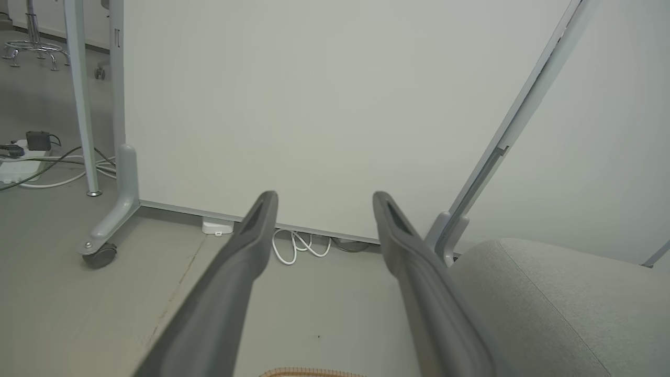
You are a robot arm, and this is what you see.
The scene depth at point (178,87) is 23 in.
Along the depth axis, point (298,214) lies beyond point (127,32) by 11 in.
Out of point (257,330) and point (125,206), closest to the camera is point (257,330).
From the lens, point (502,120) is about 28 in away.
The camera is separated from point (154,274) by 25 in.
distance from point (178,87) to point (154,274) is roughly 18 in
